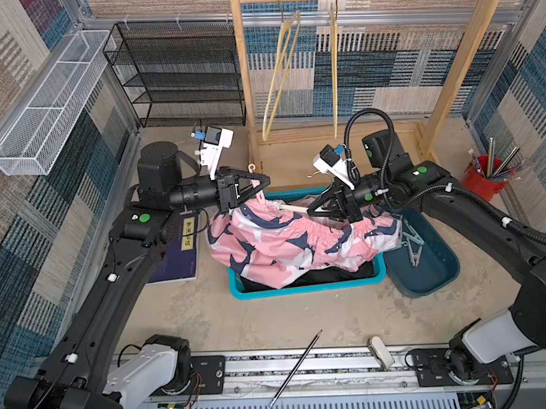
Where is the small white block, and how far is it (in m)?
(381, 354), 0.754 m
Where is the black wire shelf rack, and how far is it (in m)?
(174, 73), 1.116 m
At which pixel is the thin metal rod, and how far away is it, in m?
(313, 343), 0.790 m
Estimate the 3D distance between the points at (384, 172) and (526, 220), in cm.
64.8
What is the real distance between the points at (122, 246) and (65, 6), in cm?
72.7
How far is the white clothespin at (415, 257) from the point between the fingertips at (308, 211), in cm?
36.2
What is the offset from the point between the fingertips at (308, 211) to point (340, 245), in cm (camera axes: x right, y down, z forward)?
6.5, 6.9, -0.3
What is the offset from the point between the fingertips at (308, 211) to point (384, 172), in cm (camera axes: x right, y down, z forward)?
13.1, -8.6, -9.7
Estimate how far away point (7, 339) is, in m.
0.704
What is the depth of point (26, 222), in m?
0.759
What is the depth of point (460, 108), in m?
1.254
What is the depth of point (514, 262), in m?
0.470
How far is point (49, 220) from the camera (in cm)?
83.1
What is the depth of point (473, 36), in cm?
76.9
